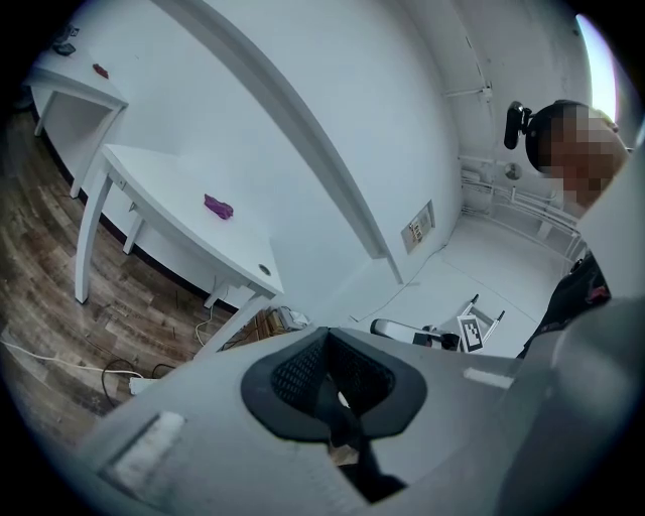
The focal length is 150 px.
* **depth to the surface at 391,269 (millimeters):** 1711
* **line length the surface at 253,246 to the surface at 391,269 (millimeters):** 1539
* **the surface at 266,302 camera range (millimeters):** 588
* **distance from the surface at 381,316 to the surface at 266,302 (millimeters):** 1651
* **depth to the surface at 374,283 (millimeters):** 1694
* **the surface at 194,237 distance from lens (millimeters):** 362
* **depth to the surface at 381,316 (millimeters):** 1785
